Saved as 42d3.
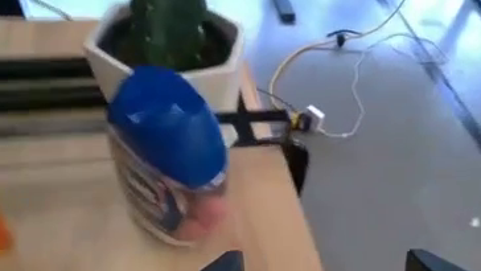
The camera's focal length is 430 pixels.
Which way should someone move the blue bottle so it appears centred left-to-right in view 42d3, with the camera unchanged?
right
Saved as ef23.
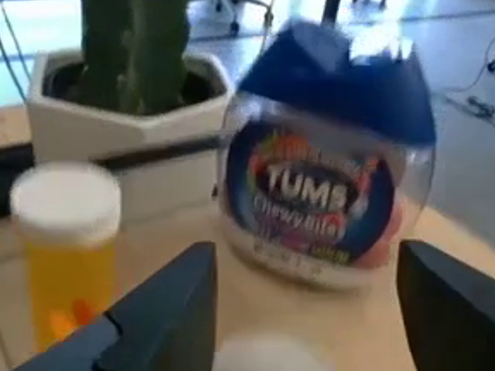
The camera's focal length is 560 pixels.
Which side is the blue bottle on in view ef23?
right
